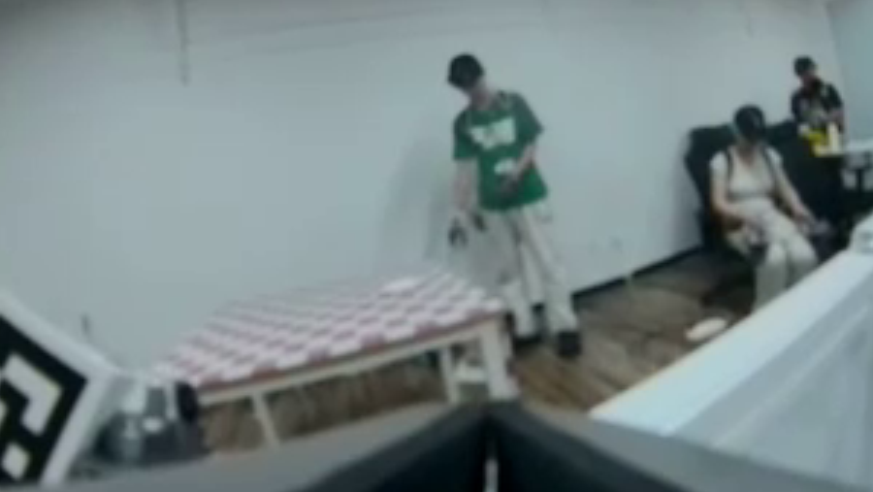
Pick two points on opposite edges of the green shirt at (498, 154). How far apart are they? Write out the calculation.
True span ~ 65.8 cm
Opposite edges: (493, 98), (504, 211)
Span in pixels = sqrt((504 - 493)**2 + (211 - 98)**2) = 114 px
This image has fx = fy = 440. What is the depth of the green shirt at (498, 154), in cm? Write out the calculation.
Distance from the camera = focal length * true span / span in pixels = 440 * 65.8 / 114 = 254.0 cm
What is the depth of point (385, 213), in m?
2.838
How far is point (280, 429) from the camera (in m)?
2.023
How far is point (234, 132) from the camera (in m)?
2.537
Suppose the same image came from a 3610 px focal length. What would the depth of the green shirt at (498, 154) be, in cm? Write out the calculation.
Distance from the camera = focal length * true span / span in pixels = 3610 * 65.8 / 114 = 2083.7 cm
